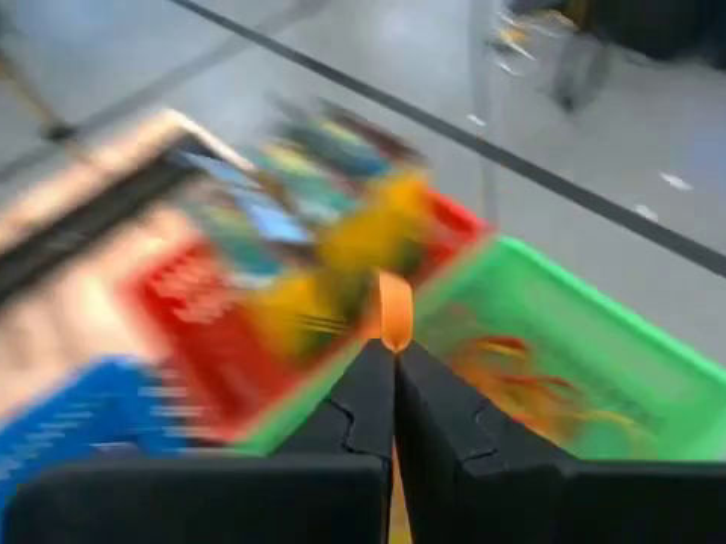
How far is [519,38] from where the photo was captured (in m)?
2.26

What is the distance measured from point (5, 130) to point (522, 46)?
102.51 inches

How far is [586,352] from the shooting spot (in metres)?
0.22

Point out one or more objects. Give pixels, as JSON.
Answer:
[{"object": "single orange rubber band", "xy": [395, 309]}]

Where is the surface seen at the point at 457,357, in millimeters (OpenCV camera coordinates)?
(45, 41, 233)

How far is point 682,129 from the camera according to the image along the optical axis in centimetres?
171.1

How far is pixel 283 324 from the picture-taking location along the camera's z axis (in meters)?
0.19

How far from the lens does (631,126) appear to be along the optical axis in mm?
1764

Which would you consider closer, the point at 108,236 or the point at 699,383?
the point at 699,383

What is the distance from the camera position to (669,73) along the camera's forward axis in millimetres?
1914

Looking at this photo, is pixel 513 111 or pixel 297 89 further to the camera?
pixel 297 89

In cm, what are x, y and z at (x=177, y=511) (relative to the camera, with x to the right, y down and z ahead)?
(-1.3, 1.7, 3.4)

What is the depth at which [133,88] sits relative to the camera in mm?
2564

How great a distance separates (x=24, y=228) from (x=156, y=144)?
19.3 cm

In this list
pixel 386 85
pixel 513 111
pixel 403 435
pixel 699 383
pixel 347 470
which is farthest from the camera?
pixel 386 85

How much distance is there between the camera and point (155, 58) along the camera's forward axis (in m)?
2.75

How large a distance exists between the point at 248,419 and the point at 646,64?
231.1 cm

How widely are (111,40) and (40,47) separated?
1.766ft
